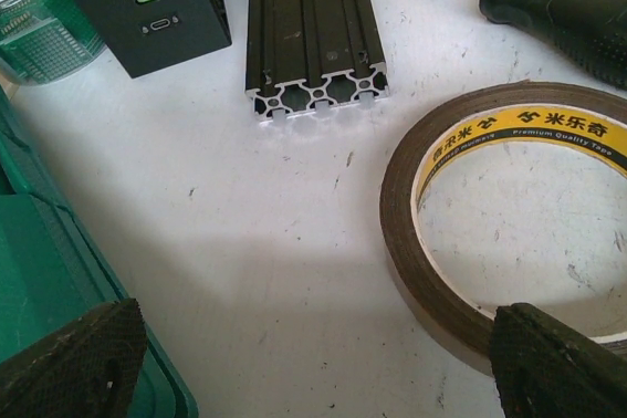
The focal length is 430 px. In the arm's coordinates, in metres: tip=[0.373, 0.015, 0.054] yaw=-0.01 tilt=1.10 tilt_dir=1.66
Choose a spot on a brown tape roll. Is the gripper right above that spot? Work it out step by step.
Brown tape roll: pixel (532, 228)
Spot straight below the gripper: (351, 374)
Offset right in the image ≈ 0.064 m
Offset up in the image ≈ 0.042 m
Image right, in the arm's axes = (cos(yaw), sin(yaw)) = (cos(-0.01), sin(-0.01)) = (1.000, -0.010)
Image up, in the arm's axes = (-sin(yaw), cos(yaw)) = (0.010, 1.000)
Move = offset right × image right + offset up × image up = 0.064 × (1.000, -0.010) + 0.042 × (0.010, 1.000) = (0.064, 0.041) m
New position = tip + move = (0.373, 0.015) + (0.064, 0.041) = (0.437, 0.056) m
Distance to move = √(0.064² + 0.041²) = 0.076 m
Lined up (within 0.02 m)? 0.076 ≥ 0.02, so no
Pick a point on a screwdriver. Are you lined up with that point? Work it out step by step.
Screwdriver: pixel (587, 30)
Spot straight below the gripper: (351, 374)
Offset right in the image ≈ 0.098 m
Offset up in the image ≈ 0.107 m
Image right, in the arm's axes = (cos(yaw), sin(yaw)) = (cos(-0.01), sin(-0.01)) = (1.000, -0.010)
Image up, in the arm's axes = (-sin(yaw), cos(yaw)) = (0.010, 1.000)
Move = offset right × image right + offset up × image up = 0.098 × (1.000, -0.010) + 0.107 × (0.010, 1.000) = (0.099, 0.106) m
New position = tip + move = (0.373, 0.015) + (0.099, 0.106) = (0.472, 0.121) m
Distance to move = √(0.099² + 0.106²) = 0.145 m
Lined up (within 0.02 m)? 0.145 ≥ 0.02, so no
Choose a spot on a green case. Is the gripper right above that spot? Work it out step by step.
Green case: pixel (23, 284)
Spot straight below the gripper: (351, 374)
Offset right in the image ≈ -0.081 m
Offset up in the image ≈ 0.015 m
Image right, in the arm's axes = (cos(yaw), sin(yaw)) = (cos(-0.01), sin(-0.01)) = (1.000, -0.010)
Image up, in the arm's axes = (-sin(yaw), cos(yaw)) = (0.010, 1.000)
Move = offset right × image right + offset up × image up = -0.081 × (1.000, -0.010) + 0.015 × (0.010, 1.000) = (-0.081, 0.016) m
New position = tip + move = (0.373, 0.015) + (-0.081, 0.016) = (0.292, 0.031) m
Distance to move = √((-0.081)² + 0.016²) = 0.083 m
Lined up (within 0.02 m)? 0.083 ≥ 0.02, so no
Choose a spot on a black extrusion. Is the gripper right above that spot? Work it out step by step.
Black extrusion: pixel (309, 18)
Spot straight below the gripper: (351, 374)
Offset right in the image ≈ -0.009 m
Offset up in the image ≈ 0.151 m
Image right, in the arm's axes = (cos(yaw), sin(yaw)) = (cos(-0.01), sin(-0.01)) = (1.000, -0.010)
Image up, in the arm's axes = (-sin(yaw), cos(yaw)) = (0.010, 1.000)
Move = offset right × image right + offset up × image up = -0.009 × (1.000, -0.010) + 0.151 × (0.010, 1.000) = (-0.007, 0.151) m
New position = tip + move = (0.373, 0.015) + (-0.007, 0.151) = (0.366, 0.166) m
Distance to move = √((-0.007)² + 0.151²) = 0.151 m
Lined up (within 0.02 m)? 0.151 ≥ 0.02, so no
